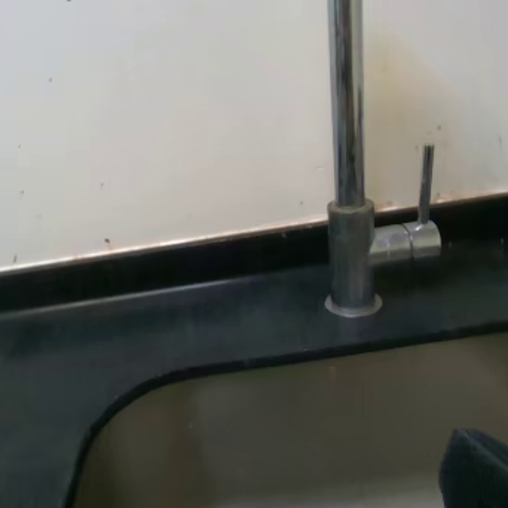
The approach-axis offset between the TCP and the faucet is 28.8 cm.
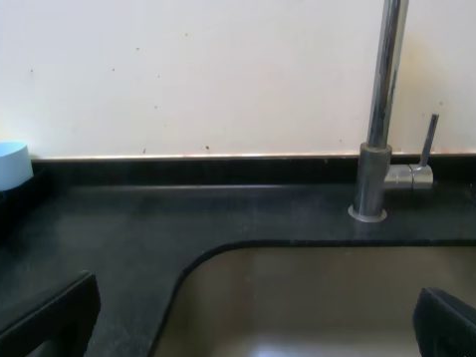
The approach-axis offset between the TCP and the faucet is 28.1 cm.
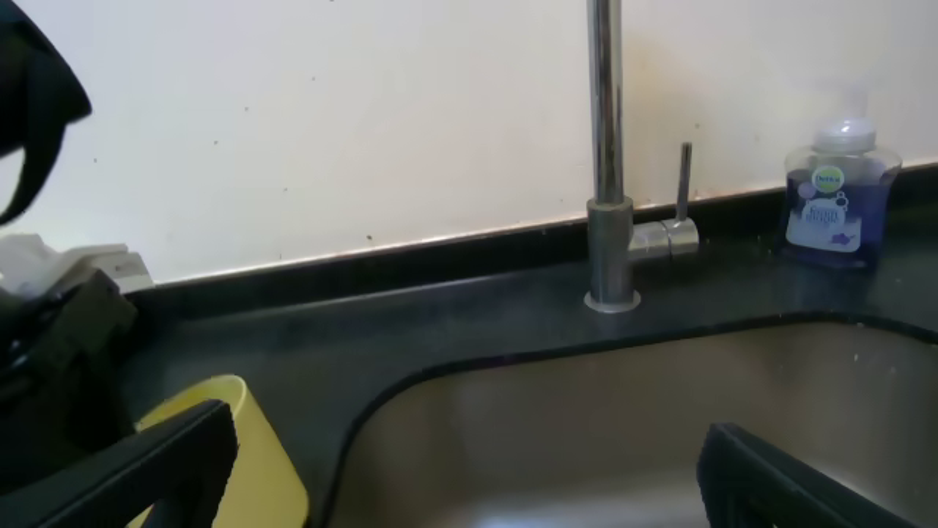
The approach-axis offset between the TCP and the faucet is 28.8 cm.
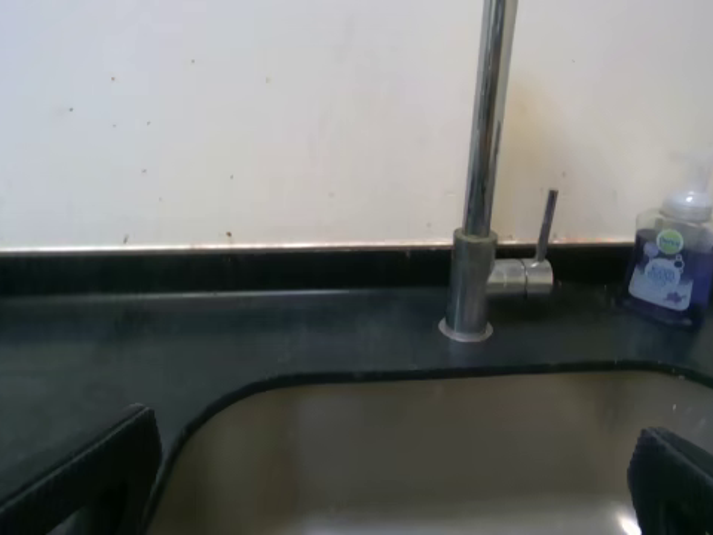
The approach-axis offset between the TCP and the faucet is 29.1 cm.
